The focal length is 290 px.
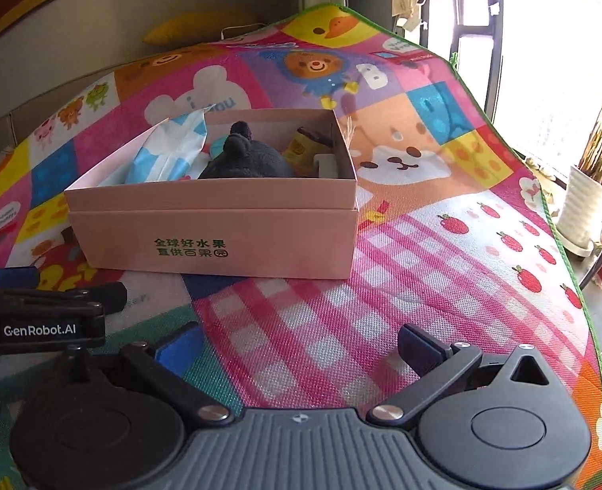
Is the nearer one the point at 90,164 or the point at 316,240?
the point at 316,240

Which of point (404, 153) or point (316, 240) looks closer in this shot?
point (316, 240)

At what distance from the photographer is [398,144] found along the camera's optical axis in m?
0.389

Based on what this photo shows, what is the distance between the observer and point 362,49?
0.467m

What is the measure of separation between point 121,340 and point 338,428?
151 millimetres

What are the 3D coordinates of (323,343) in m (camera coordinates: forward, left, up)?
(0.152, -0.012, -0.052)

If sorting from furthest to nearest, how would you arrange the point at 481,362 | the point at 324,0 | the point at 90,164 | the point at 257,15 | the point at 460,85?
1. the point at 257,15
2. the point at 324,0
3. the point at 460,85
4. the point at 90,164
5. the point at 481,362

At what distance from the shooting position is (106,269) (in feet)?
0.641

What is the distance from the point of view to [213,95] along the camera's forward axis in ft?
1.200

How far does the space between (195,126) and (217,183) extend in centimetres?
11.1

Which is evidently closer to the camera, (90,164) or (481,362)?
(481,362)

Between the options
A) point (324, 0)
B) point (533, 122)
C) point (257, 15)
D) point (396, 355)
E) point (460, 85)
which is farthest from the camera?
point (533, 122)

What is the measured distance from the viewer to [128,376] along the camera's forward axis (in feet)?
0.242

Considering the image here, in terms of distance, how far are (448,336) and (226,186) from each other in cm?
15.2

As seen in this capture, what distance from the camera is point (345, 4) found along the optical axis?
1.674 ft

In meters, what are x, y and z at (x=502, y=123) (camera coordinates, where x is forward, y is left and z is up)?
(1.961, -1.716, 1.055)

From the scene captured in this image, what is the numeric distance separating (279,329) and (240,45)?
571 millimetres

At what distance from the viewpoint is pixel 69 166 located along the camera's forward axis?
0.333 metres

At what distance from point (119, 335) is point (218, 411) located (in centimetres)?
13.3

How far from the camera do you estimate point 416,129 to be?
1.299ft

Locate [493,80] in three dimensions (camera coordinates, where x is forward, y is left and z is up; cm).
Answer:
(181.3, -160.1, 139.3)

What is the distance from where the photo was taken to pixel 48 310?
9.8cm

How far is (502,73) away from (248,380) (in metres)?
2.812
